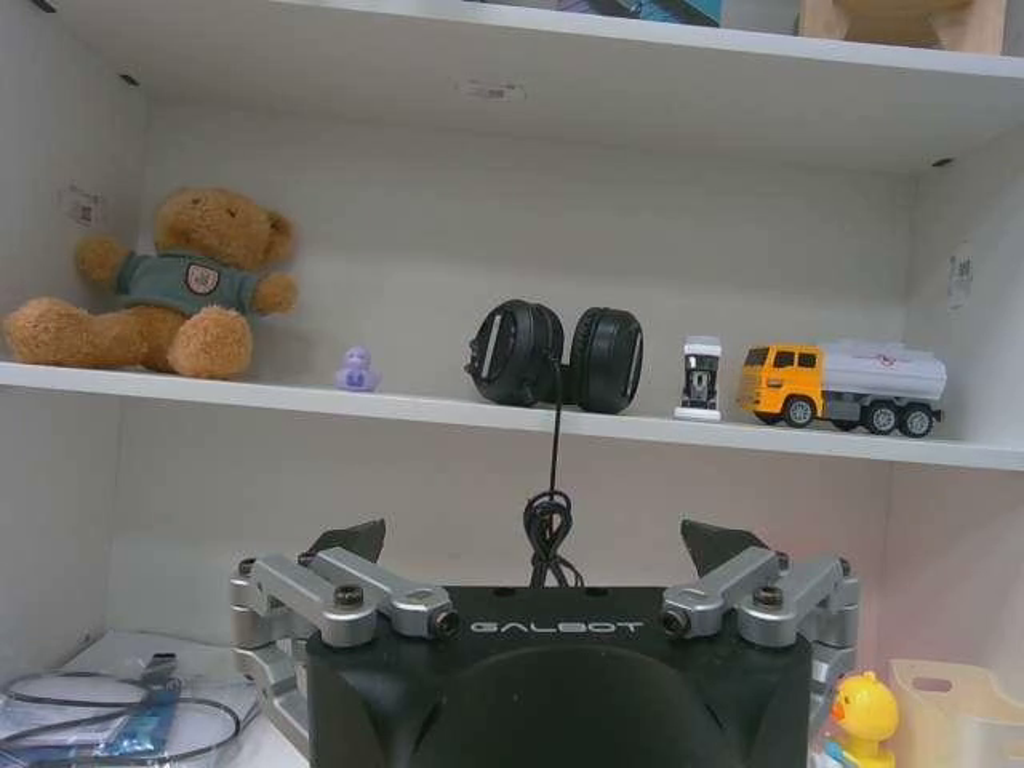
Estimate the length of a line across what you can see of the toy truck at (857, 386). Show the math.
Real size ≈ 19.9 cm
Opposite edges: (743, 376), (940, 394)
Apparent size = √((940 − 743)² + (394 − 376)²) = 198 px
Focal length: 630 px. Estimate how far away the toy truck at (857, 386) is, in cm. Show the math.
Distance from the camera = focal length × real size / apparent size = 630 × 19.9 / 198 = 63.3 cm
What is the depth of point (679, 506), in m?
0.774
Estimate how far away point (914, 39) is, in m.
0.646
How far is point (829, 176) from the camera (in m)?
0.780
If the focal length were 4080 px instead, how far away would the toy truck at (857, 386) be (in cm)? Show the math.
Distance from the camera = focal length × real size / apparent size = 4080 × 19.9 / 198 = 410.1 cm
